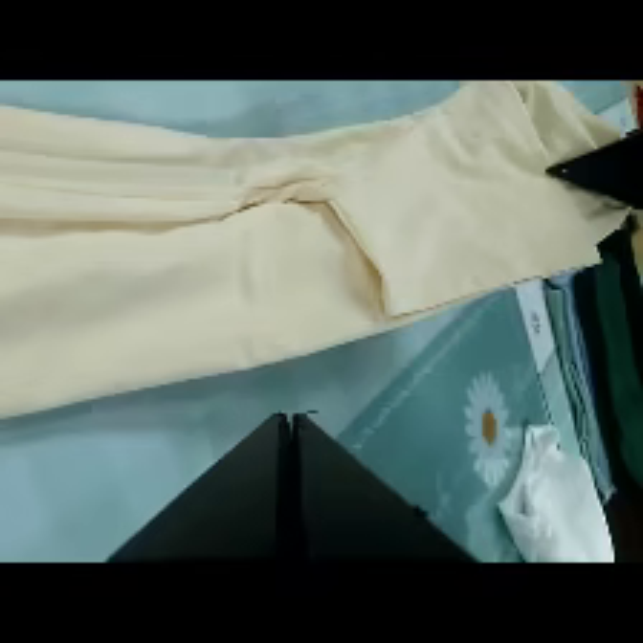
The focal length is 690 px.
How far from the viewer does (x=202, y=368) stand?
0.384m

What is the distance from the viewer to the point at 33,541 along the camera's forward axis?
300 mm

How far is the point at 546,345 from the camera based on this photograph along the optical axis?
2.923 feet

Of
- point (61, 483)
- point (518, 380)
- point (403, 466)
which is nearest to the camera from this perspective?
point (61, 483)

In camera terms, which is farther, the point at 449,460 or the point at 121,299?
the point at 449,460

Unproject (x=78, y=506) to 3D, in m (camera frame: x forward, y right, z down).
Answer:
(0.321, -0.103, 0.081)

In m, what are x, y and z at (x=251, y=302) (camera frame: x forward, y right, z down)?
(0.414, -0.029, -0.018)

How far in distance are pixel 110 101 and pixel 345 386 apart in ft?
0.840

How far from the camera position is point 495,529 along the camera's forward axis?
2.263ft

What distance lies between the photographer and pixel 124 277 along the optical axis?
34.8cm

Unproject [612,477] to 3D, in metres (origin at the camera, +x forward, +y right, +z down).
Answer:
(1.022, 0.464, 0.216)

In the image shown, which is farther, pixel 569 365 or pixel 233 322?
pixel 569 365

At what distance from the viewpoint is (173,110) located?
41.5cm

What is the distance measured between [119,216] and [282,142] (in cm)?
14.7

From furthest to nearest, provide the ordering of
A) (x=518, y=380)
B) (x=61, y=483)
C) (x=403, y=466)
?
(x=518, y=380) → (x=403, y=466) → (x=61, y=483)

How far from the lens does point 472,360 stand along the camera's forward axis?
70.6cm

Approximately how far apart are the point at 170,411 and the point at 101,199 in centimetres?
11.7

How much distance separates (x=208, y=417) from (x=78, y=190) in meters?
0.142

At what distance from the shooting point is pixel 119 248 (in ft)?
1.150

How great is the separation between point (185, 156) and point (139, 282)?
0.091m

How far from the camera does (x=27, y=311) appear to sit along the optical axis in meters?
0.308

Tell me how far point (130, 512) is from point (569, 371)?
0.755 meters

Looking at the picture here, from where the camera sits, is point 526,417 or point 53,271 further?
point 526,417
